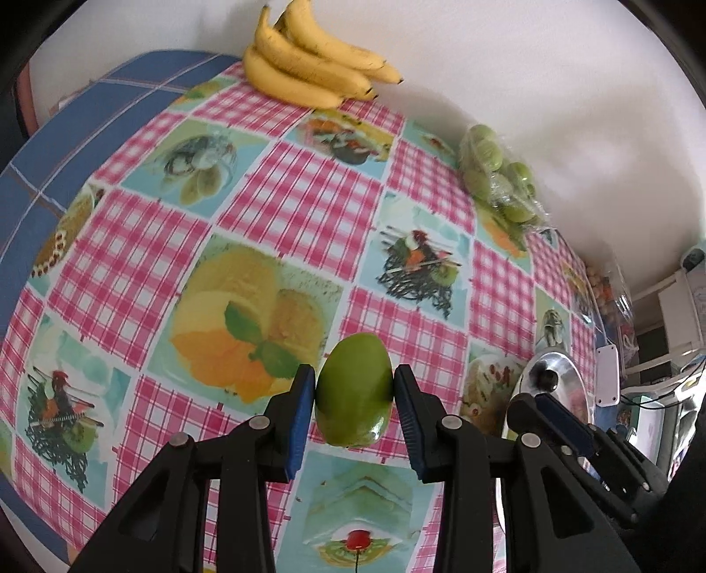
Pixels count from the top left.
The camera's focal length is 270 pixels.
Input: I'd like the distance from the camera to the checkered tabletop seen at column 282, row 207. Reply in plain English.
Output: In camera coordinates, the checkered tabletop seen at column 282, row 207 has a depth of 21.5 centimetres.
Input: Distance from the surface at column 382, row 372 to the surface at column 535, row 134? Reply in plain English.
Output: Taking depth into account, the surface at column 535, row 134 and the surface at column 382, row 372 are 46.4 centimetres apart.
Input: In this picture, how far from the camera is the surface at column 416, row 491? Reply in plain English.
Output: The estimated depth of the surface at column 416, row 491 from the camera is 17.4 centimetres.
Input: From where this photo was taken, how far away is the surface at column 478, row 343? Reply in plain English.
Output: In camera coordinates, the surface at column 478, row 343 has a depth of 24.3 centimetres.
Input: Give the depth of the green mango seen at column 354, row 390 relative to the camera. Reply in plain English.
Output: The green mango seen at column 354, row 390 lies at roughly 10.9 centimetres from the camera.
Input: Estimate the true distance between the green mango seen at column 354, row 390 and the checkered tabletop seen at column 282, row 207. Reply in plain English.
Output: The green mango seen at column 354, row 390 and the checkered tabletop seen at column 282, row 207 are 17.0 centimetres apart.
